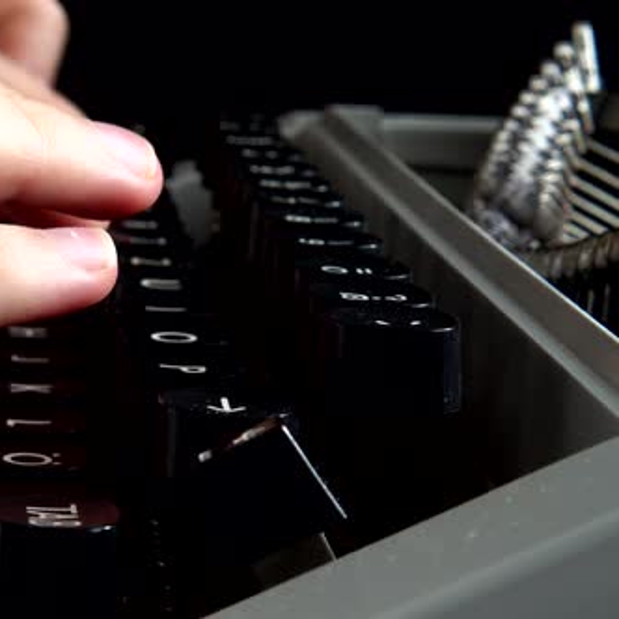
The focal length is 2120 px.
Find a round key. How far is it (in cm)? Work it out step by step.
Location: (390, 360)
Edge pixels: (317, 349), (461, 371)
Size in pixels = sqrt((461 - 317)^2 + (371 - 349)^2) = 146 px
Actual size ≈ 1.4 cm
Distance = focal length * actual size / size in pixels = 2120 * 1.4 / 146 = 20.3 cm
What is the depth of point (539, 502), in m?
0.182
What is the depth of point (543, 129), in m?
0.300
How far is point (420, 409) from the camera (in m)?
0.204
